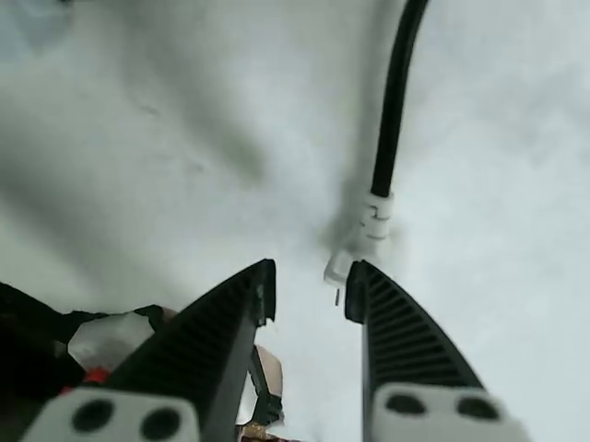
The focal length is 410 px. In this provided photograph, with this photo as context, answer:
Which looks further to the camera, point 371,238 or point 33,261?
point 33,261

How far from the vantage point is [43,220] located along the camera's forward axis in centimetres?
16.7

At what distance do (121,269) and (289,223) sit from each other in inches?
3.38

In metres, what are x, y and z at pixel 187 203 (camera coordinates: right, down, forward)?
(-0.040, -0.006, 0.140)

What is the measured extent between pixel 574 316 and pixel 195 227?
0.13 m

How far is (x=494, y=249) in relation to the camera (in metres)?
0.12

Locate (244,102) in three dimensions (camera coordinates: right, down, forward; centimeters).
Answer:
(-1.6, -3.1, 10.9)

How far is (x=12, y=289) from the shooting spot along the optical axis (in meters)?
0.21

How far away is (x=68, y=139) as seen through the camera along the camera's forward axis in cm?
13.3

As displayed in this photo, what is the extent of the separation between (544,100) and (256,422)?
0.756ft

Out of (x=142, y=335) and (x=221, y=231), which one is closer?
(x=221, y=231)

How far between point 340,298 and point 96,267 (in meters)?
0.11

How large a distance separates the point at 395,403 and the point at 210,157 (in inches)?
3.31

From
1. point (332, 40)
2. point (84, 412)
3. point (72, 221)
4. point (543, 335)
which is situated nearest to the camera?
point (84, 412)

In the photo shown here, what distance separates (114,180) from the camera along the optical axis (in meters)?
0.14

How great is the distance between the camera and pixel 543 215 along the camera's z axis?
110 mm

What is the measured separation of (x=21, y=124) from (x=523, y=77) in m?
0.14

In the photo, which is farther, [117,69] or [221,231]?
[221,231]

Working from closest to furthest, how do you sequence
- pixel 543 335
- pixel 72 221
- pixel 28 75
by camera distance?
pixel 28 75, pixel 543 335, pixel 72 221

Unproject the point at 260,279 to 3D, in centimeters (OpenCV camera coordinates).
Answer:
(-1.3, 1.7, 12.1)

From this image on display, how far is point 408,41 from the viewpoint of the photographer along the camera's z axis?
0.09m

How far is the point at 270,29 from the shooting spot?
9.5 cm

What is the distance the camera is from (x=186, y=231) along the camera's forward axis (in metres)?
0.15
